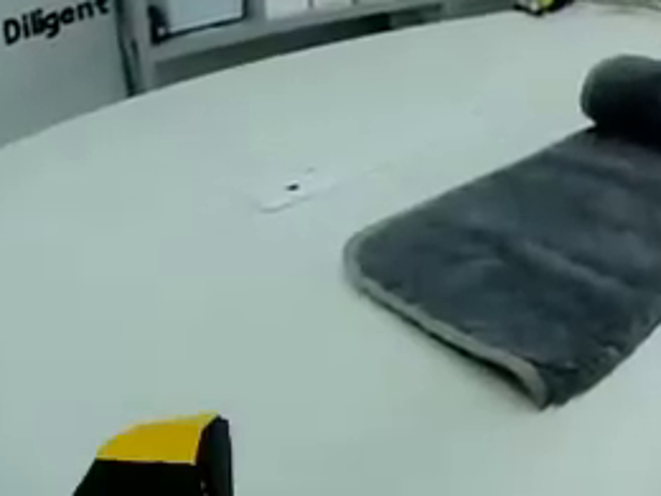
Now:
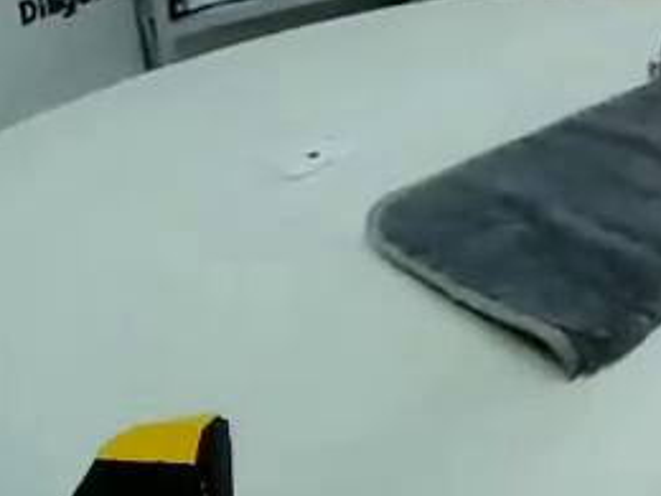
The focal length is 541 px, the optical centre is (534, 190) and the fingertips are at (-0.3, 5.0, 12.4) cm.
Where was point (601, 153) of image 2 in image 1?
[571, 187]
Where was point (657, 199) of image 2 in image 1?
[625, 232]
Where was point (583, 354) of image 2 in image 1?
[552, 386]
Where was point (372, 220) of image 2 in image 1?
[349, 253]
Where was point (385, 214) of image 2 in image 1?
[361, 248]
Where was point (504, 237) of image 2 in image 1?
[475, 272]
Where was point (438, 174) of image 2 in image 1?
[413, 208]
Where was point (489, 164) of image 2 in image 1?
[461, 198]
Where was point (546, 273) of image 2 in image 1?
[517, 308]
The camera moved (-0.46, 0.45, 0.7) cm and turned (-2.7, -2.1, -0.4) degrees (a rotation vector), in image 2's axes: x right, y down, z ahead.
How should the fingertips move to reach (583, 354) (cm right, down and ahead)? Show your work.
In image 1: (552, 386)
Lens distortion: too large to triangulate
Depth ≈ 20.1 cm
Right of the camera ≈ 1.9 cm
Down from the camera ≈ 6.3 cm
Offset = (right, down, depth) − fingertips = (1.9, 6.3, 20.1) − (-0.3, 5.0, 12.4) = (2.2, 1.3, 7.7) cm
Between the fingers? no
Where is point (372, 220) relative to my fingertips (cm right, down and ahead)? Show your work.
In image 1: (349, 253)
Lens distortion: small
With the camera's turn undone = (349, 253) rotated by (2.7, 2.1, 0.4) degrees = (371, 225)
Parallax in y = 225 − 220 = 5 px, too small to triangulate
Depth ≈ 28.9 cm
Right of the camera ≈ -9.0 cm
Down from the camera ≈ 1.7 cm
Offset = (right, down, depth) − fingertips = (-9.0, 1.7, 28.9) − (-0.3, 5.0, 12.4) = (-8.7, -3.3, 16.5) cm
Between the fingers? no
